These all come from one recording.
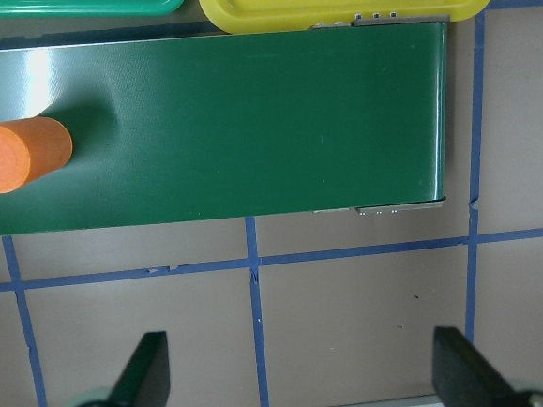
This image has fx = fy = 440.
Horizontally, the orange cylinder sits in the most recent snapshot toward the left.
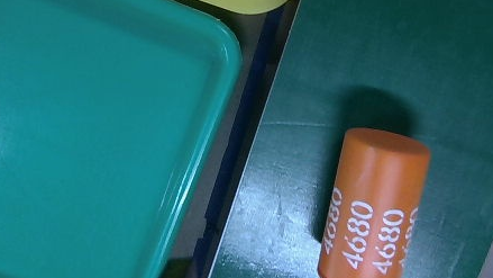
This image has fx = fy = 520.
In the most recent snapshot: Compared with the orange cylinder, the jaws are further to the left in the image.
